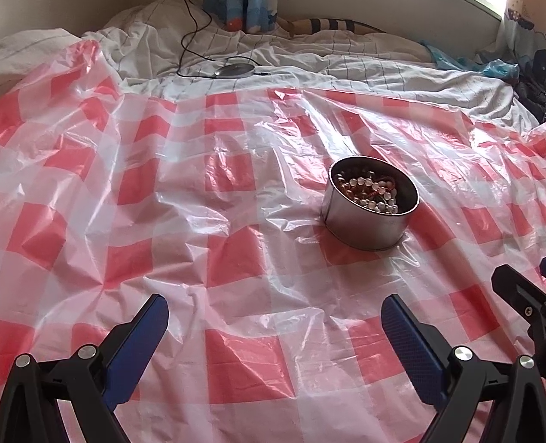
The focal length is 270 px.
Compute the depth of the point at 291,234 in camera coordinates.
25.2 cm
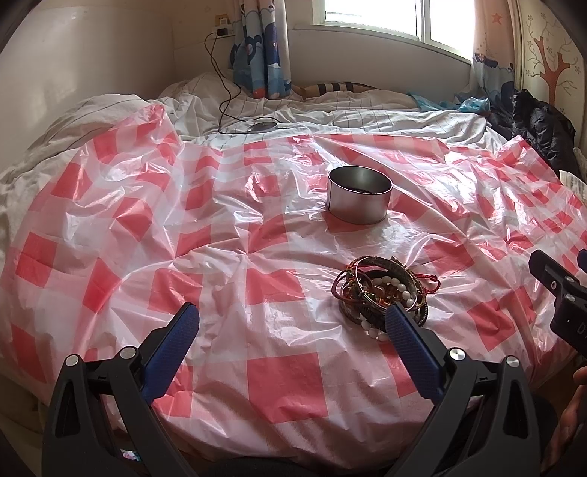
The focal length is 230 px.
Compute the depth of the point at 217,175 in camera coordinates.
40.0 cm
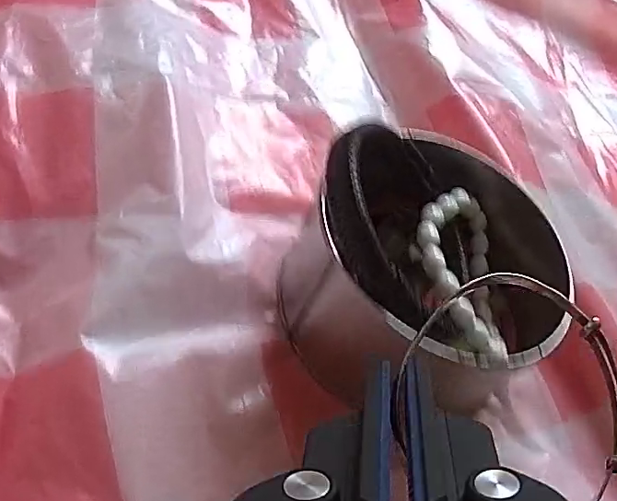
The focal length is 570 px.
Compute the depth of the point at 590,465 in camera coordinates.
19.4 cm
